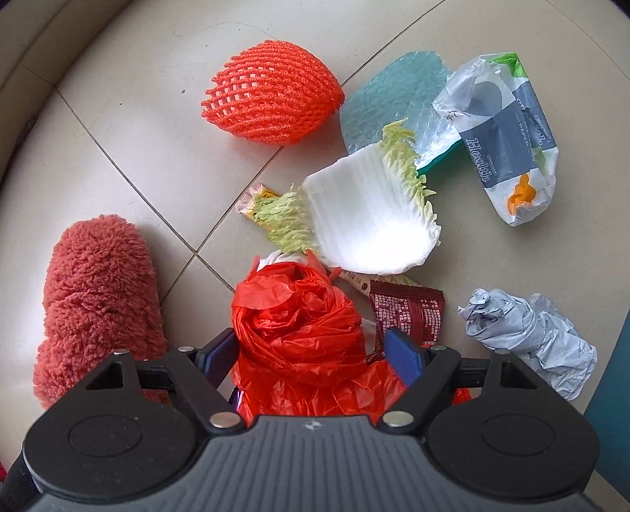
1. Hey, which is nearer the camera, the crumpled red plastic bag at column 299, row 327 or the small yellow sachet at column 252, row 201?
The crumpled red plastic bag
2. Straight-line distance, the cabbage leaf at column 370, row 221 to the crumpled red plastic bag at column 299, row 327?
9.1 cm
3. Let me know the depth of the grey crumpled bag at column 532, row 335.
15.4 cm
4. What's the z-distance of the cabbage leaf at column 370, row 221 from the camera?
19.1 cm
5. How far back from the lens is the fuzzy red slipper at column 99, row 303?
16.2 cm
6. Find the distance between the point at column 436, row 128 and the camera.
18.1 cm
7. distance from the dark red snack wrapper at column 410, row 311 to the small yellow sachet at column 252, row 201?
13.6 cm
8. In the actual world, the fuzzy red slipper at column 99, row 303 is how far from the bubble-wrap sheet at column 398, row 91?
26.2 cm
